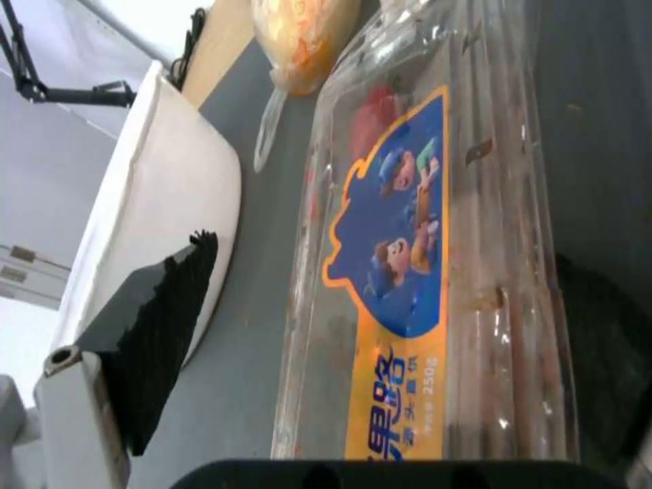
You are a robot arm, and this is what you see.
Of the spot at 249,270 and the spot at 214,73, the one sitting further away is the spot at 214,73.
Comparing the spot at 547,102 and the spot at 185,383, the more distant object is the spot at 185,383.
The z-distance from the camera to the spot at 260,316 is 22.0 cm.
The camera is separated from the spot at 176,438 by 25.4 cm.
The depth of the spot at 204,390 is 24.6 cm.
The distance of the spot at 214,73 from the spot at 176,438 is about 41.6 cm.
